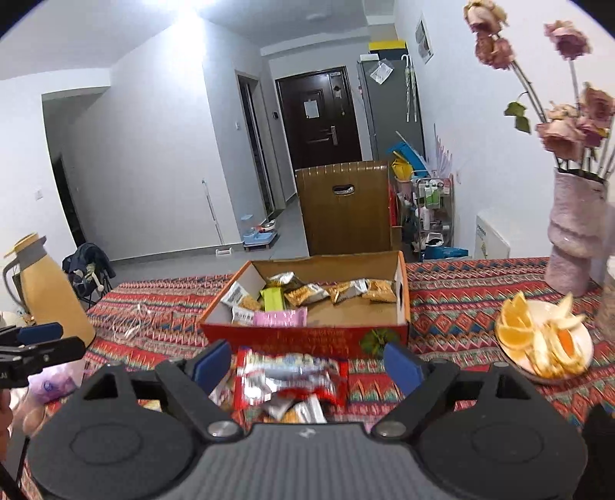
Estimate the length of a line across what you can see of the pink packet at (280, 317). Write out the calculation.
True size ≈ 8.8 cm
Endpoints: (253, 320), (306, 316)
Size in pixels = √((306 − 253)² + (320 − 316)²) = 53 px
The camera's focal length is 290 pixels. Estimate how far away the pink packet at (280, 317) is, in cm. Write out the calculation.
Distance from the camera = focal length × true size ÷ size in pixels = 290 × 8.8 ÷ 53 = 48.2 cm
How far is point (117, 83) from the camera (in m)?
2.18
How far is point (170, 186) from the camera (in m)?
2.74
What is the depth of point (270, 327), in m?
0.39
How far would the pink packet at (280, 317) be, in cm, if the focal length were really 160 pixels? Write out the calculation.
Distance from the camera = focal length × true size ÷ size in pixels = 160 × 8.8 ÷ 53 = 26.6 cm
